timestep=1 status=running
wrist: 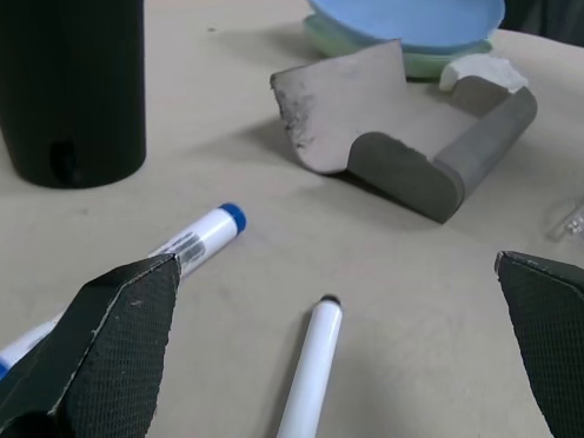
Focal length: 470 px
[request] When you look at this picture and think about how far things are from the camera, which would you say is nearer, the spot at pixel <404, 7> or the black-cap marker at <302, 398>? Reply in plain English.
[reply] It looks like the black-cap marker at <302, 398> is nearer.
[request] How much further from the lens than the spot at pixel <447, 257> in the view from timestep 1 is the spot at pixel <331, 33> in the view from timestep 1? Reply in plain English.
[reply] It's 0.193 m deeper.
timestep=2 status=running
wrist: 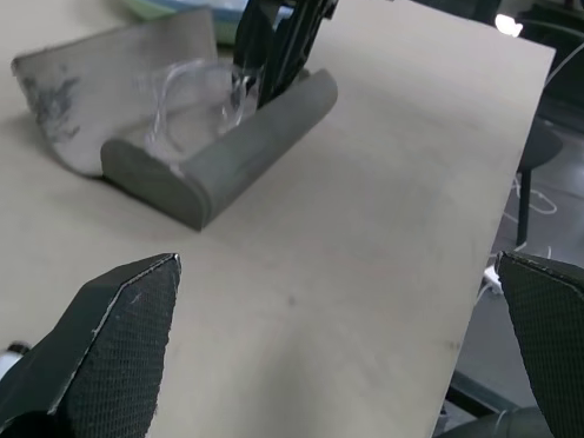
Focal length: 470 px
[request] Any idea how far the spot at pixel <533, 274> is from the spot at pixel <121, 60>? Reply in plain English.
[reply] About 0.231 m apart.
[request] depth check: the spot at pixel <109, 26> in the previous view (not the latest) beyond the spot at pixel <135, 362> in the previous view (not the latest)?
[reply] yes
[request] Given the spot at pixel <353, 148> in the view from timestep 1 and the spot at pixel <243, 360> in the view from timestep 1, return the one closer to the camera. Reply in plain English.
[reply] The spot at pixel <243, 360> in the view from timestep 1 is the nearer one.
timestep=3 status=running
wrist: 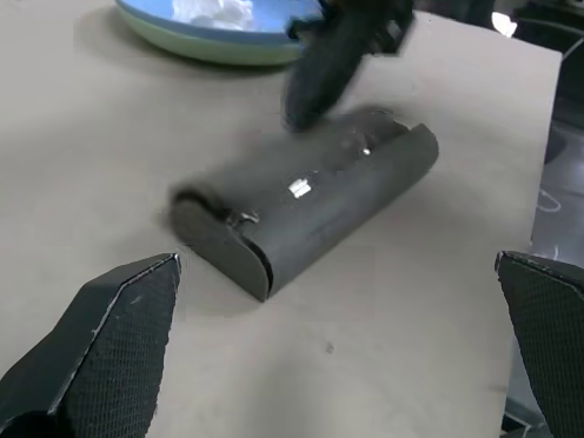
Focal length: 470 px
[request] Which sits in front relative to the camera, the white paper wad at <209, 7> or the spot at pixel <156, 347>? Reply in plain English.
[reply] That would be the spot at pixel <156, 347>.
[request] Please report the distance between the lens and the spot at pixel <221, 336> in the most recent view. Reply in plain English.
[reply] The camera is 0.171 m from the spot at pixel <221, 336> in the most recent view.
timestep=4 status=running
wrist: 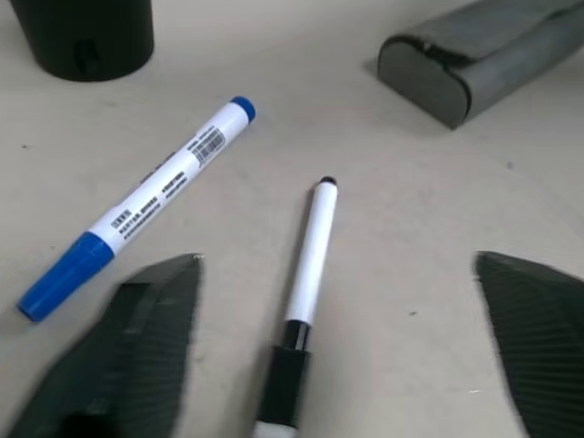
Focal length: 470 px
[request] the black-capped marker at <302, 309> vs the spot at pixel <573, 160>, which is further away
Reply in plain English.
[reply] The farther one is the spot at pixel <573, 160>.
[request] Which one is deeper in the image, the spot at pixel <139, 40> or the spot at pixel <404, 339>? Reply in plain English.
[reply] The spot at pixel <139, 40>, by depth.
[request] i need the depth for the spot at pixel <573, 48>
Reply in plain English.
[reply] 0.283 m or so.
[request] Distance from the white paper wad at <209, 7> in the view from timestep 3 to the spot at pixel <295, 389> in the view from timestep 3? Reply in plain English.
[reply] Looks like 0.299 m.
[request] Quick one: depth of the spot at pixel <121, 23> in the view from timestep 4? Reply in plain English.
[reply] 0.212 m from the camera.
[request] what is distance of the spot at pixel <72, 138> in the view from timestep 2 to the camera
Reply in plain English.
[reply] Depth: 0.225 m.
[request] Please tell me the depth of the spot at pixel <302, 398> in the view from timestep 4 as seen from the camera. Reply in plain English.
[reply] Roughly 0.132 m from the viewpoint.
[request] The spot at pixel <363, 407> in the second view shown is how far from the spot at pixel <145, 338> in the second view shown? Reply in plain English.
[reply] Looks like 0.095 m.
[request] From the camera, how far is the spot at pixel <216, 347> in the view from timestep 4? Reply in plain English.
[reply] Roughly 0.150 m from the viewpoint.
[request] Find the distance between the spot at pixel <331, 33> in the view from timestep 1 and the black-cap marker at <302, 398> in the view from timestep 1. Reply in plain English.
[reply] Looks like 0.332 m.
